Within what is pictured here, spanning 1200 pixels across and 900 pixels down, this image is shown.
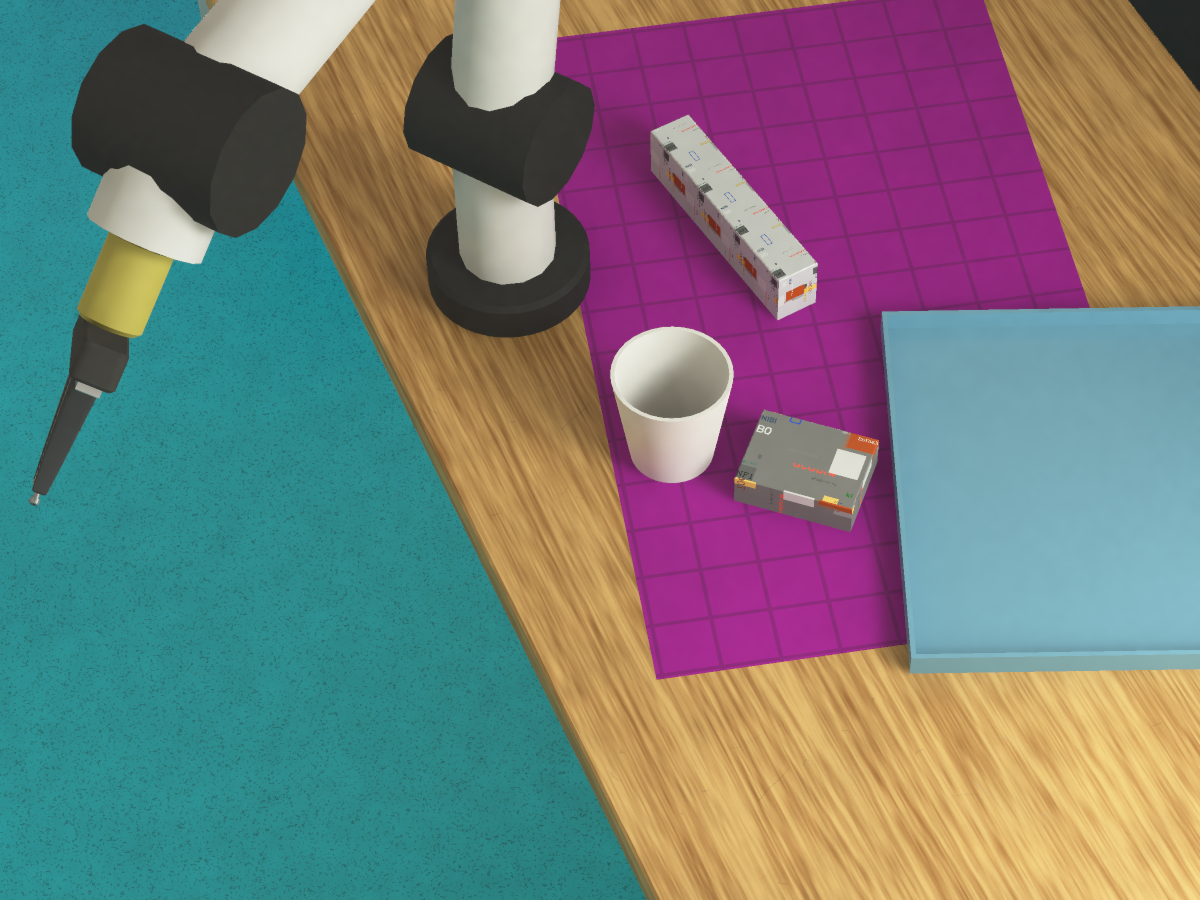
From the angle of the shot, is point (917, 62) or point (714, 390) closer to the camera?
point (714, 390)

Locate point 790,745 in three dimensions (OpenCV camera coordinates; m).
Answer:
(0.129, 0.199, 2.000)

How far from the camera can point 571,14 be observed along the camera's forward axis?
2.44 m

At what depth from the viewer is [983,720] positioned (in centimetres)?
200.9

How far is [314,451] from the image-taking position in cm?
323.2

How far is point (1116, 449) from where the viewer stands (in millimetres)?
2146

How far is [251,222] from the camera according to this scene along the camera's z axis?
175.7cm

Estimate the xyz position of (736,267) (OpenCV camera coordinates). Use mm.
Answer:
(104, -139, 2258)

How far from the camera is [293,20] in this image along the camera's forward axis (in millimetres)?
1756

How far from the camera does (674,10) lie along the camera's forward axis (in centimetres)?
244.2

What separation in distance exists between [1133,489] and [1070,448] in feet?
0.18

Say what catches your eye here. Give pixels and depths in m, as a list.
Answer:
- box [733,217]: 2.236 m

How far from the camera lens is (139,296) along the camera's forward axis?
1.75 m

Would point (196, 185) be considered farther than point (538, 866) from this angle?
No

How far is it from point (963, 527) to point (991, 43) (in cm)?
49.5

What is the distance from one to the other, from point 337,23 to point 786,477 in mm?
515

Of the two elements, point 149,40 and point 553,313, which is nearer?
point 149,40

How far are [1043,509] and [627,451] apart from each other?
302 millimetres
